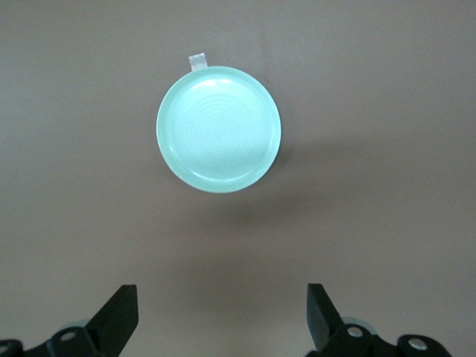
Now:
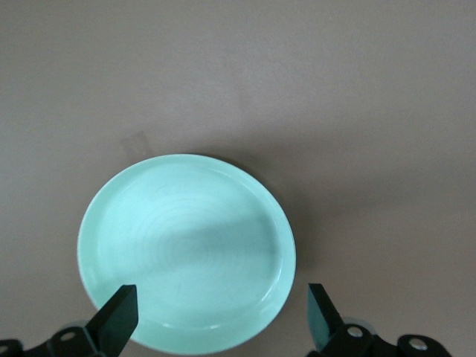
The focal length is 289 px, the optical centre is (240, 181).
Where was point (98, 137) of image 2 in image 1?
[179, 53]
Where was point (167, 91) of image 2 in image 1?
[223, 32]
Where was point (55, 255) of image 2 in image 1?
[139, 122]
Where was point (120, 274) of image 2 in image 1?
[175, 138]
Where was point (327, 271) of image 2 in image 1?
[298, 159]
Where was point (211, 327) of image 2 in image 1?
[223, 182]
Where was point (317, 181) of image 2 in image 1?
[300, 100]
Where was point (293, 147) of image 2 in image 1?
[289, 77]
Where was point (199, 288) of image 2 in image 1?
[221, 156]
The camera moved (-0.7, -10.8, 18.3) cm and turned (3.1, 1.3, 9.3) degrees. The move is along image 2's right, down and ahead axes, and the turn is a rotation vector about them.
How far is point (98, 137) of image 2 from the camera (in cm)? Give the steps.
Match in image 1: (179, 53)
Lens distortion: small
Without the rotation = (179, 53) rotated by (-3.1, -1.3, -9.3) degrees = (155, 82)
Disparity in x = 155 - 98 = 57 px
Pixels from centre = 155 - 240 = -85 px
Depth = (focal length * move right - pixels from centre * move ahead) / disparity = (289 * (-0.7) - (-85) * 18.3) / 57 = (-202.3 - (-1555.5)) / 57 = 1353.2 / 57 = 23.7 cm
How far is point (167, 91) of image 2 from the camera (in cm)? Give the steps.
Match in image 1: (223, 32)
Lens distortion: small
Without the rotation = (223, 32) rotated by (-3.1, -1.3, -9.3) degrees = (195, 56)
Disparity in y = 56 - 91 = -35 px
Pixels from centre = 56 - 181 = -125 px
Depth = (focal length * move down - pixels from centre * move ahead) / disparity = (289 * (-10.8) - (-125) * 18.3) / (-35) = (-3121.2 - (-2287.5)) / (-35) = -833.7 / (-35) = 23.8 cm
